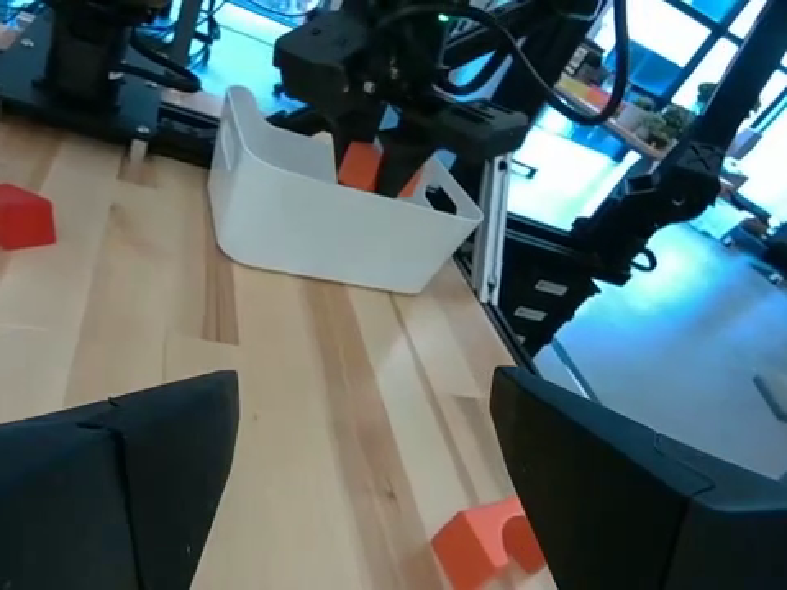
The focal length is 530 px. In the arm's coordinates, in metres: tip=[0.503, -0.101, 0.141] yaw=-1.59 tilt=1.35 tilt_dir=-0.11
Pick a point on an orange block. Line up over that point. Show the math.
Orange block: pixel (13, 212)
Going straight down, the gripper lands: below the picture
Error right in the picture ≈ -0.154 m
Error up in the picture ≈ 0.200 m
Picture right, in the arm's axes = (cos(yaw), sin(yaw)) = (cos(-1.59), sin(-1.59)) = (-0.019, -1.000)
Picture up, in the arm's axes = (-sin(yaw), cos(yaw)) = (1.000, -0.019)
Move = error right · picture right + error up · picture up = -0.154 · (-0.019, -1.000) + 0.200 · (1.000, -0.019) = (0.203, 0.150) m
New position = tip + move = (0.503, -0.101) + (0.203, 0.150) = (0.706, 0.049) m
Distance to move = √(0.203² + 0.150²) = 0.252 m
Already lined up (within 0.02 m)? 0.252 ≥ 0.02, so no
